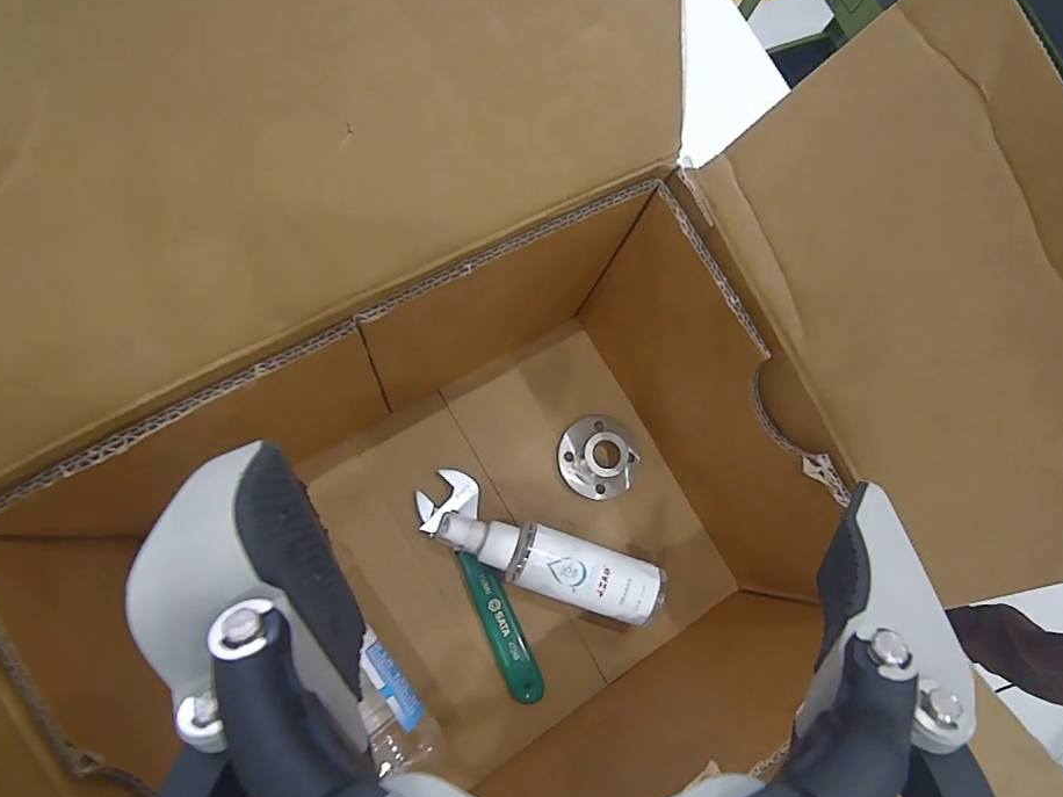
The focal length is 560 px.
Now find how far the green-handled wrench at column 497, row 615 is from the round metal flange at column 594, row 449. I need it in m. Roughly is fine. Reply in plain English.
A straight line from the round metal flange at column 594, row 449 to the green-handled wrench at column 497, row 615 would be 0.11 meters long.
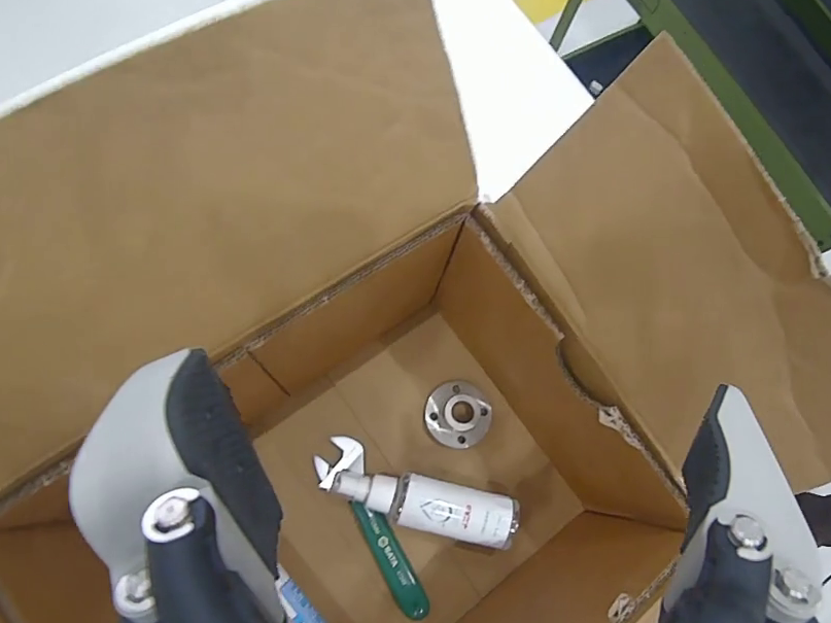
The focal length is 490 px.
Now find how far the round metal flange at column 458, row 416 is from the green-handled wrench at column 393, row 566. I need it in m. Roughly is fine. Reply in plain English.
A straight line from the green-handled wrench at column 393, row 566 to the round metal flange at column 458, row 416 would be 0.11 meters long.
